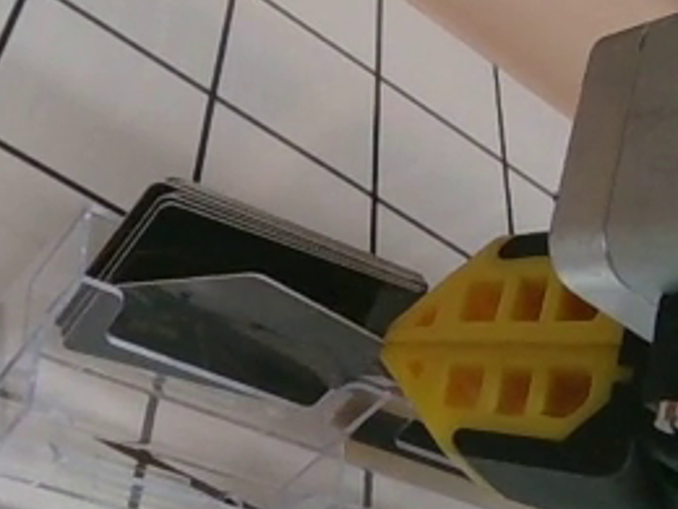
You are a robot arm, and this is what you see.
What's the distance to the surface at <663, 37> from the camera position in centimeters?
15.2 centimetres

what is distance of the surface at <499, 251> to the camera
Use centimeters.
23.3 centimetres

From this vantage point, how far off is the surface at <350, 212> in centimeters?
50.5 centimetres

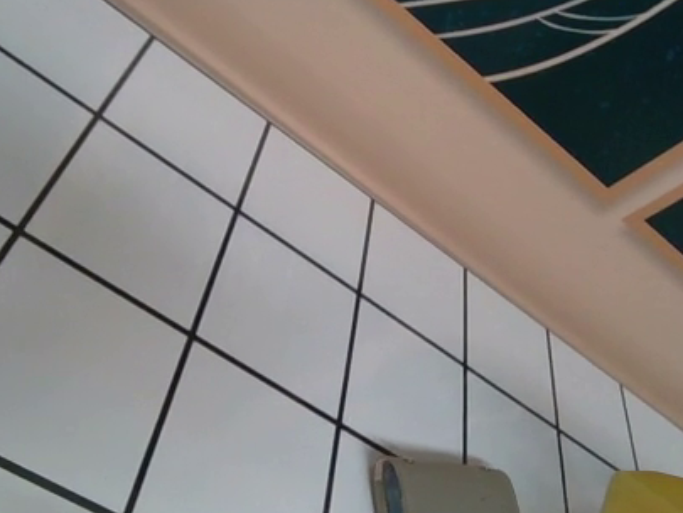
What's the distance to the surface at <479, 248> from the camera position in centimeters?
56.2 centimetres

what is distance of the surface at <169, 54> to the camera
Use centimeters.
44.1 centimetres

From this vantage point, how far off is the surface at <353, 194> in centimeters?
49.9 centimetres

